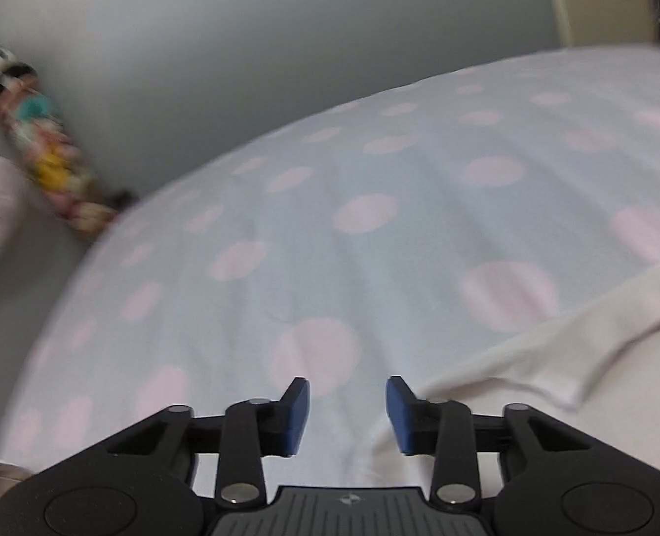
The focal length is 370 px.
(1) What depth does the camera see the point at (436,298) at, in cm?
Solution: 25.8
(2) farther from camera: the point at (517,29) than the point at (328,295)?
Solution: Yep
(3) Next, the distance between the point at (517,29) and the point at (271,264). Give it in cm.
Solution: 173.1
(4) Compare the point at (407,1) with the point at (271,264): which one is closer to the camera?
Solution: point at (271,264)
(5) What's the range from the camera to the point at (507,171), in cm?
Solution: 35.3
(6) If I'm looking through this camera, how far away is the point at (182,27), in cm?
Solution: 125.5
